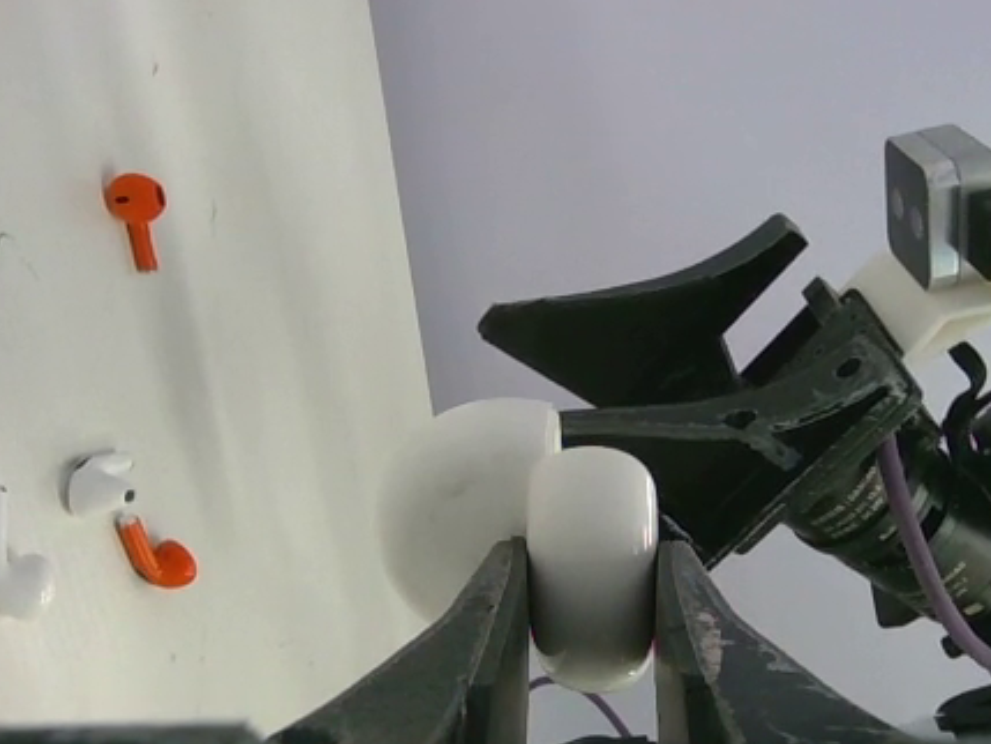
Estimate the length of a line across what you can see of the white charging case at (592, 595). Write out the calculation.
True span ~ 3.9 cm
Edge pixels: (592, 447), (592, 692)
Span in pixels = 692 - 447 = 245 px
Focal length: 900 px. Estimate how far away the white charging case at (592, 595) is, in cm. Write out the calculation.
Depth = focal length * true span / span in pixels = 900 * 3.9 / 245 = 14.3 cm
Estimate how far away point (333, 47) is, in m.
0.57
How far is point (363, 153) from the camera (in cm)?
61.6
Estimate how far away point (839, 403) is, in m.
0.25
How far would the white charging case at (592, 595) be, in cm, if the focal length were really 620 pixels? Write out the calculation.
Depth = focal length * true span / span in pixels = 620 * 3.9 / 245 = 9.9 cm
